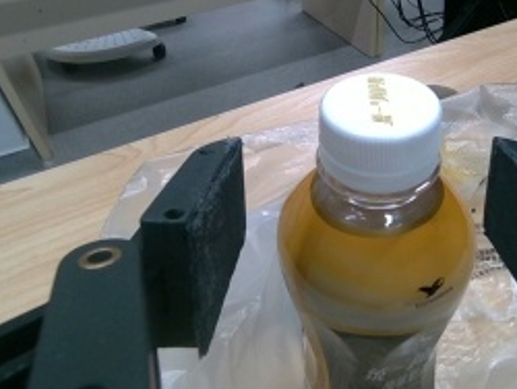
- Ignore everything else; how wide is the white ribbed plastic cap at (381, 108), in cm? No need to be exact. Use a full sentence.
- The true width of the white ribbed plastic cap at (381, 108) is 3 cm.
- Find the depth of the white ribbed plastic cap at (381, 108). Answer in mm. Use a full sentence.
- Relative to the camera, the white ribbed plastic cap at (381, 108) sits at a depth of 107 mm.
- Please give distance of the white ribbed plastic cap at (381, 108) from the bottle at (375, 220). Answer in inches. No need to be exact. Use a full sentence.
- The vector from the white ribbed plastic cap at (381, 108) to the bottle at (375, 220) has a length of 1 in.
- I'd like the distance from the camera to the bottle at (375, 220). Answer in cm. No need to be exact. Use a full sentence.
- The bottle at (375, 220) appears at a camera distance of 11 cm.
